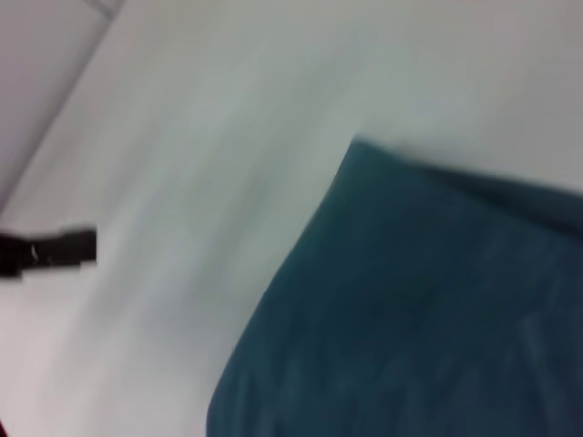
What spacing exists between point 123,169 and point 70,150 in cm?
11.6

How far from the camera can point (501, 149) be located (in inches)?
12.17

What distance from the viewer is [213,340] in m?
0.387

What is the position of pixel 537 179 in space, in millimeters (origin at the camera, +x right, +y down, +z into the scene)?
(126, -22, 291)

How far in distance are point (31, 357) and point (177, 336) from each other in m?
0.192

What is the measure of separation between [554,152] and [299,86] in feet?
0.666

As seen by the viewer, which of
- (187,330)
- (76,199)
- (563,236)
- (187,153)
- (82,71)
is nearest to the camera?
(563,236)

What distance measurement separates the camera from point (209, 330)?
39.4cm

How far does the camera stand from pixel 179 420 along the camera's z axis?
1.239ft

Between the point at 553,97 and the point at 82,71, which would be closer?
the point at 553,97

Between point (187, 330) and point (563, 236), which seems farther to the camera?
point (187, 330)

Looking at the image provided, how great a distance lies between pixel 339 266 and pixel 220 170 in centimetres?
17.0

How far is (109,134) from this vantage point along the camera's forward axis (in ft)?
1.894

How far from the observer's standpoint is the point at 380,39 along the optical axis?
395mm

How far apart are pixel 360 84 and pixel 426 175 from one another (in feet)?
0.332

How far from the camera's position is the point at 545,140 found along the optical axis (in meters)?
0.297

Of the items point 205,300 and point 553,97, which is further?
point 205,300

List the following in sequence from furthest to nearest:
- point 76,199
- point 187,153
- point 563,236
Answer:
point 76,199 > point 187,153 > point 563,236

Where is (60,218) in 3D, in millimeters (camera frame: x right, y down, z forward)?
(-244, -2, 575)

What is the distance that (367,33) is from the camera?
1.329 ft

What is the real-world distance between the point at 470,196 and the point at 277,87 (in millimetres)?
203

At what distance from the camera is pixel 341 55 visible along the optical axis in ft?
1.353

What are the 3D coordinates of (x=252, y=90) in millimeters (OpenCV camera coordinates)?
(-37, -109, 462)
